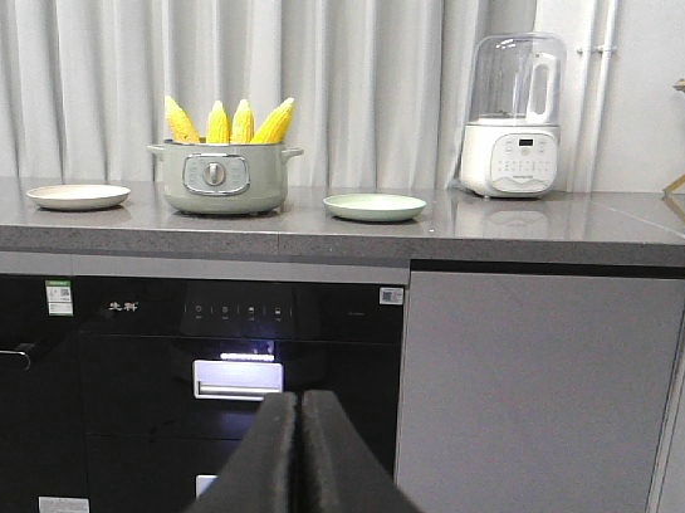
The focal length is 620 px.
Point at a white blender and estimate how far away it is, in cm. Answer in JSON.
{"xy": [509, 156], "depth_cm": 140.1}
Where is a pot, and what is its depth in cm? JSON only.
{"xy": [208, 179], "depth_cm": 111.4}
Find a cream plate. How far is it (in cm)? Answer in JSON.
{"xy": [59, 195], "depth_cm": 130.0}
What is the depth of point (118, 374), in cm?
115.1
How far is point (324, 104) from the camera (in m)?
1.579
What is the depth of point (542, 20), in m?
1.543
